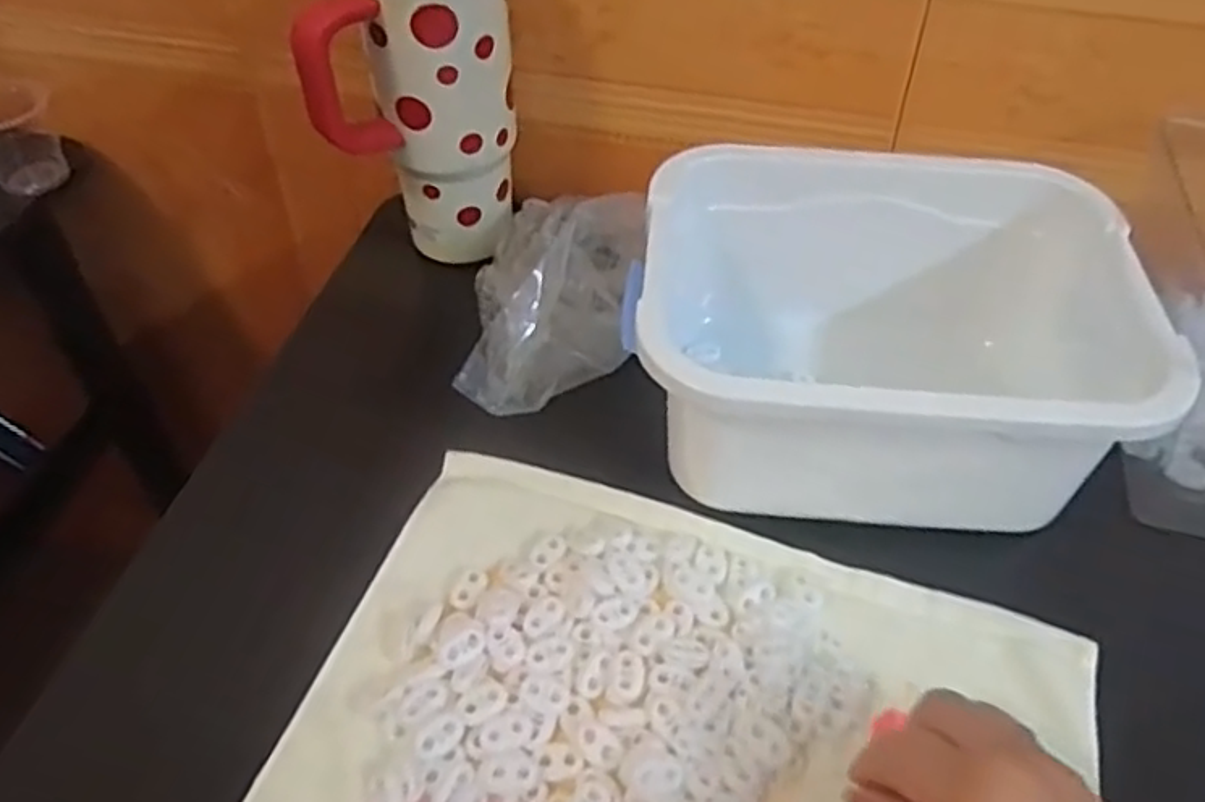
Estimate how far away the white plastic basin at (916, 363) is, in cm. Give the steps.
Edges: (636, 323), (1197, 359)
True span ≈ 30.2 cm
Apparent span = √((1197 − 636)² + (359 − 323)²) = 562 px
Focal length ≈ 910 px
Distance from the camera = focal length × true span / apparent span = 910 × 30.2 / 562 = 48.9 cm
